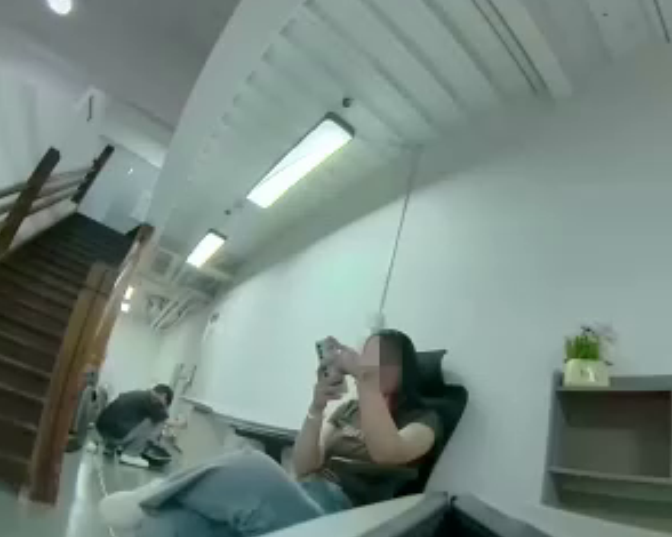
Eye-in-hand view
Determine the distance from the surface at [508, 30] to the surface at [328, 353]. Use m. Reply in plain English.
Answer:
Going straight from the surface at [508, 30] to the surface at [328, 353] covers 1.804 m.
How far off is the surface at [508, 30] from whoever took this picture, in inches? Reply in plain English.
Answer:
Measured from the camera, the surface at [508, 30] is 59.6 in away.
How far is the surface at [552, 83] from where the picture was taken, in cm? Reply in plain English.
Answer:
Seen from the camera, the surface at [552, 83] lies at a depth of 143.9 cm.
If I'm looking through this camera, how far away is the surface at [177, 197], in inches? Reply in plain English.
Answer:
From the viewpoint of this photo, the surface at [177, 197] is 142.9 in away.
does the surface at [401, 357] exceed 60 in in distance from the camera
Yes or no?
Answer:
No
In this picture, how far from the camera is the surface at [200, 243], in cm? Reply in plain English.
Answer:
The depth of the surface at [200, 243] is 412.0 cm.
